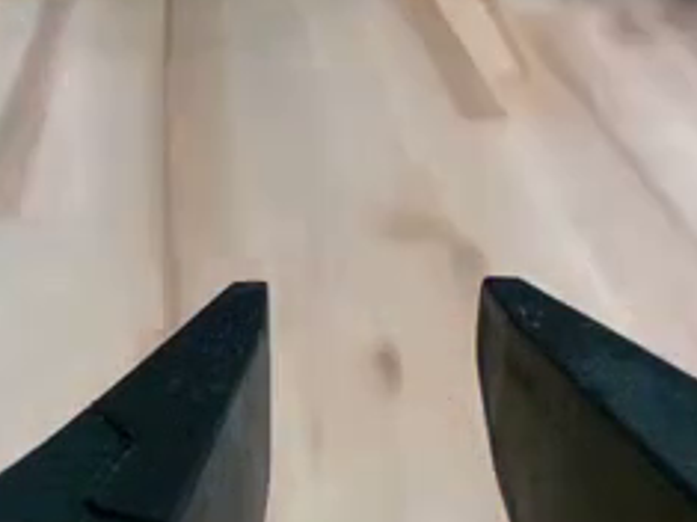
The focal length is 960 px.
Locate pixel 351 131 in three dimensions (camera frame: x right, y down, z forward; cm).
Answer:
(0.1, -6.1, 45.0)

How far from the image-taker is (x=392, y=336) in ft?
1.133

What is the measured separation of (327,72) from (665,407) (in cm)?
43.5

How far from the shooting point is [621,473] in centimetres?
7.3

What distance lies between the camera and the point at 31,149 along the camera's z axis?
16.21 inches

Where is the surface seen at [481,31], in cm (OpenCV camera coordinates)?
(7.7, -13.4, 55.6)

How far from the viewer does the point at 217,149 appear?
42.7 cm

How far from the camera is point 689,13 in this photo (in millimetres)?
611

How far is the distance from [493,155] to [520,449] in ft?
1.186

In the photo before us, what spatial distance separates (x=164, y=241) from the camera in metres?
0.370

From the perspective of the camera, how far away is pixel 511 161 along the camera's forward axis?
442 millimetres

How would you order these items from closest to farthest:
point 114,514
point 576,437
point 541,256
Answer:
point 114,514 → point 576,437 → point 541,256

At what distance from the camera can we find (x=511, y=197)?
41.9 cm

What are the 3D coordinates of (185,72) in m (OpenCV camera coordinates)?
(-0.083, -0.096, 0.482)

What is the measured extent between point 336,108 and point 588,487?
401 mm

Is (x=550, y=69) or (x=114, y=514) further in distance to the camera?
(x=550, y=69)

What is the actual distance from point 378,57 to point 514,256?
0.174 meters

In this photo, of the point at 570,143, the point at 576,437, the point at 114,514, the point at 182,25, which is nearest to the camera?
the point at 114,514

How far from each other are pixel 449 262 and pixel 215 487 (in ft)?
1.022

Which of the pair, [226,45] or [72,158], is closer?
[72,158]

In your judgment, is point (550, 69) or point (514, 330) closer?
point (514, 330)

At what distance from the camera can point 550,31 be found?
1.854 feet

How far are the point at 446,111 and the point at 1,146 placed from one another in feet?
0.690
